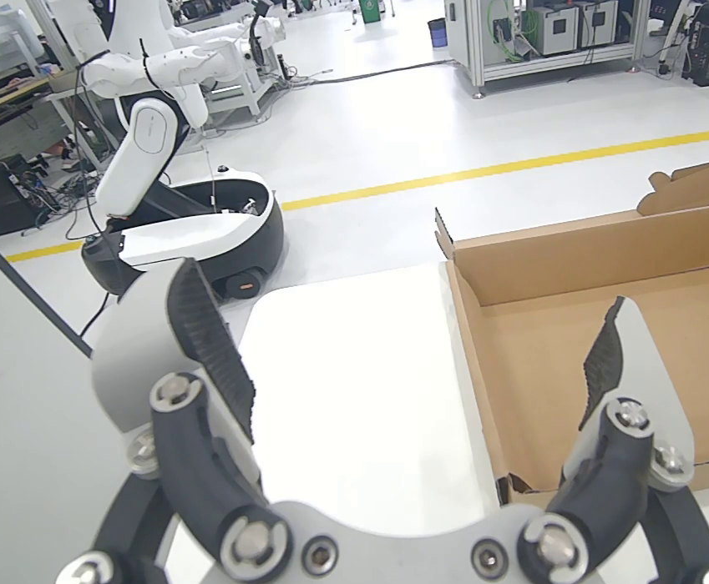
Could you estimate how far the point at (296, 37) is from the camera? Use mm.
About 5258 mm.
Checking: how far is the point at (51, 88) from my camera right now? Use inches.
About 128.5 in.
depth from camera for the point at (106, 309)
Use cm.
About 187.8 cm.
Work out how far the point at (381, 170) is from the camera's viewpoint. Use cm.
About 220.2 cm.
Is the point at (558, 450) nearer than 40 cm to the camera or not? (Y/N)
Y.
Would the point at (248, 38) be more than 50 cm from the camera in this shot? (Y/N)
Y.
